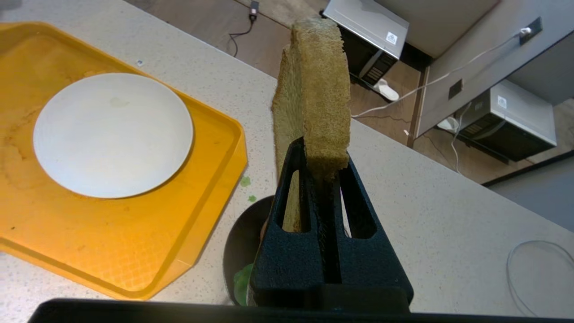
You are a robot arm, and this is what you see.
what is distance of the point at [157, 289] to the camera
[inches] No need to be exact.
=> 14 in from the camera.
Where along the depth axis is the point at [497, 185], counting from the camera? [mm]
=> Roughly 1023 mm from the viewpoint.
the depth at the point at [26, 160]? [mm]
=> The depth is 384 mm.
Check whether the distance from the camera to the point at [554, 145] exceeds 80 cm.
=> Yes.
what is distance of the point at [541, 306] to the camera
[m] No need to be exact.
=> It's about 0.55 m away.
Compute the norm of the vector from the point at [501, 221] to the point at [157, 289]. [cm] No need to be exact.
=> Just about 66 cm.
